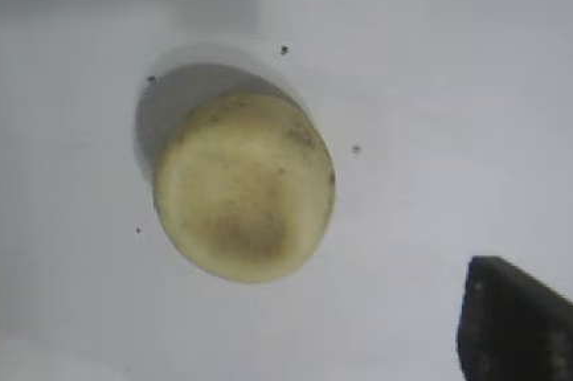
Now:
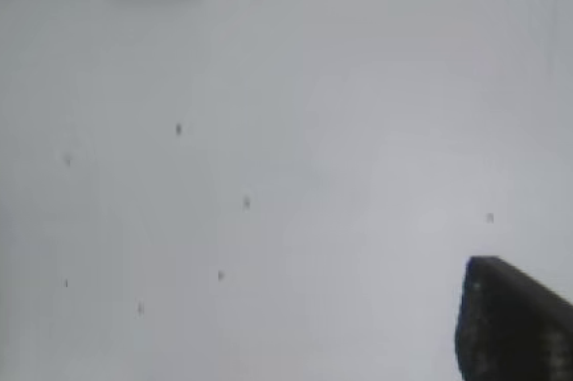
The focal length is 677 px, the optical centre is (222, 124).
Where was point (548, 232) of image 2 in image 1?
out of view
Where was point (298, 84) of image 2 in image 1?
[436, 11]
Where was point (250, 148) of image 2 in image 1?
[371, 85]
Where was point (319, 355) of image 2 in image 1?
[426, 332]
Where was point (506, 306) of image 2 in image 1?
on the gripper
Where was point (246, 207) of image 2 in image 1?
[359, 154]
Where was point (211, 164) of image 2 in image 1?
[322, 101]
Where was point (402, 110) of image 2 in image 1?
[559, 51]
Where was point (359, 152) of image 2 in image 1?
[500, 98]
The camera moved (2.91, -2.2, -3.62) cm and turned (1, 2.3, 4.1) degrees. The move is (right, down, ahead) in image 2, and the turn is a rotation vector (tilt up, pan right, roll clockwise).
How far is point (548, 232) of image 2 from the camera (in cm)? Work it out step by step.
Same point in image 1: out of view, so can't triangulate
Depth ≈ 27.4 cm
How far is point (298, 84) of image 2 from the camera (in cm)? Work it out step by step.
Same point in image 1: (436, 11)
Lens distortion: small
Corrected for the turn = (436, 11) rotated by (-1, -2.3, -4.1) degrees = (398, 11)
Shift in x = 398 − 298 = 100 px
Pixels from centre = 398 − 222 = 176 px
Depth = (focal length × move right − pixels from centre × move ahead) ÷ shift = (677 × 2.91 − 176 × (-3.62)) ÷ 100 = (1970.07 − (-637.12)) ÷ 100 = 2607.19 ÷ 100 = 26.1 cm
